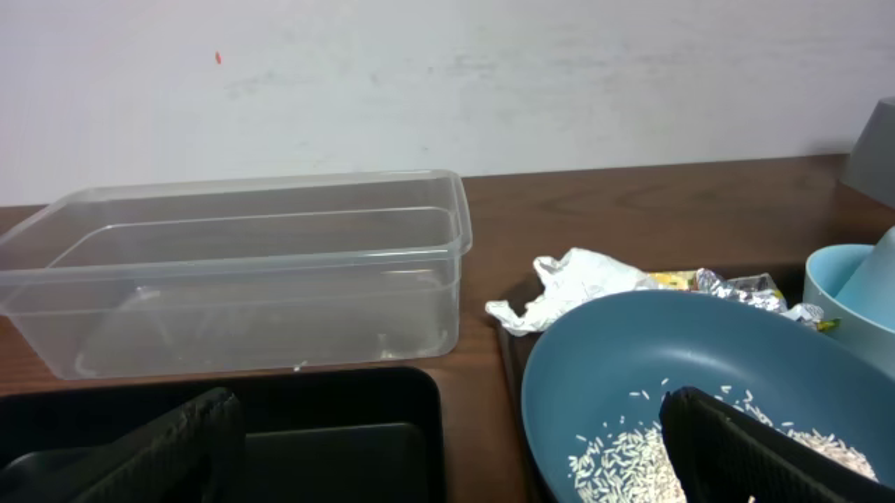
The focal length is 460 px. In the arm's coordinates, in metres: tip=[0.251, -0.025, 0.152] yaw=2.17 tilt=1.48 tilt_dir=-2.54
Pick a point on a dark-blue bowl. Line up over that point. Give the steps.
Dark-blue bowl: at (638, 337)
Where the gripper would land: below the image
Offset right in the image: about 0.127 m
Offset up in the image: about 0.171 m
Image right, in the arm's axes = (cos(yaw), sin(yaw)) = (cos(2.17), sin(2.17)) = (-0.564, 0.826)
Image up, in the arm's axes = (-sin(yaw), cos(yaw)) = (-0.826, -0.564)
Move = offset right * image right + offset up * image up = 0.127 * (-0.564, 0.826) + 0.171 * (-0.826, -0.564) = (-0.213, 0.008) m
Goal = tip + move = (0.251, -0.025) + (-0.213, 0.008) = (0.038, -0.017) m
Distance to move = sqrt((-0.213)^2 + 0.008^2) = 0.213 m
Lined up before the move (within 0.02 m)? 0.213 >= 0.02, so no
